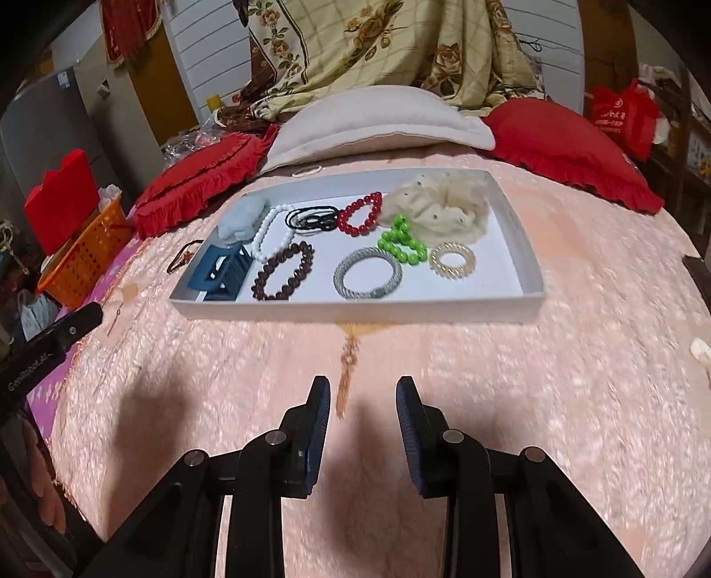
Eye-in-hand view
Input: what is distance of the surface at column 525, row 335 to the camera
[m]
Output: About 0.178 metres.
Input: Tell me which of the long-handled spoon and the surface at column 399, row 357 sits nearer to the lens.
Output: No long-handled spoon in view.
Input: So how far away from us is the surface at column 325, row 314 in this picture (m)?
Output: About 0.209 metres.
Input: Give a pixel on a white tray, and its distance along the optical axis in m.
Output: column 356, row 309, 0.200 metres
